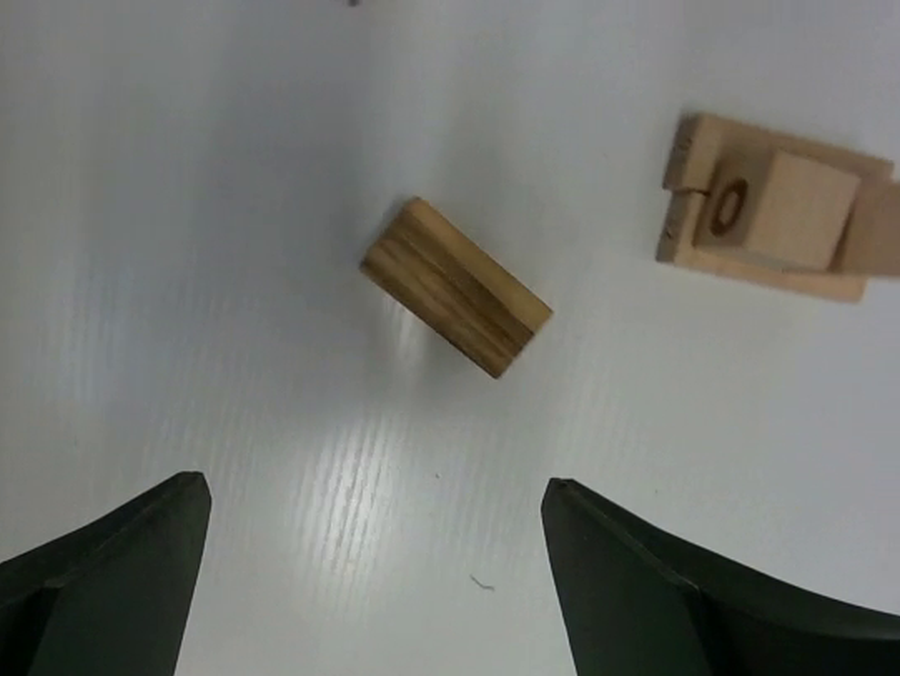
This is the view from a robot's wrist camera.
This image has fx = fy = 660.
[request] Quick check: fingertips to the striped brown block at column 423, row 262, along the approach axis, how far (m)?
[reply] 0.090 metres
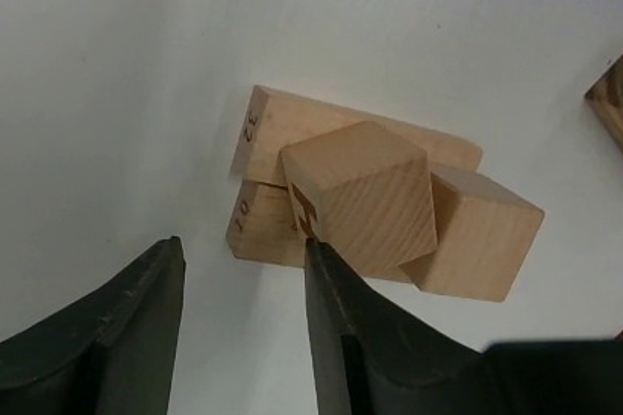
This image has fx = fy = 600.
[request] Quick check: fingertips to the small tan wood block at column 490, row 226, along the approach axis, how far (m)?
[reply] 0.011 metres
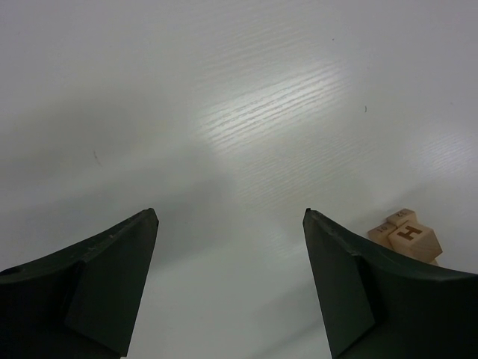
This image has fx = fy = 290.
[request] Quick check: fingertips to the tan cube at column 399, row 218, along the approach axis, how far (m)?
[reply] 0.080 metres
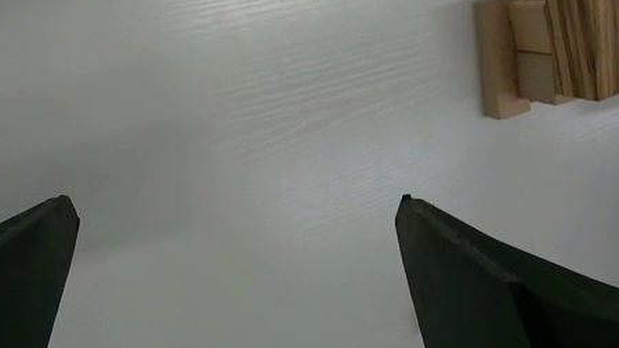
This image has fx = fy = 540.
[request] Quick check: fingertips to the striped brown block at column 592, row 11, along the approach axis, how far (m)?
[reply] 0.140 metres
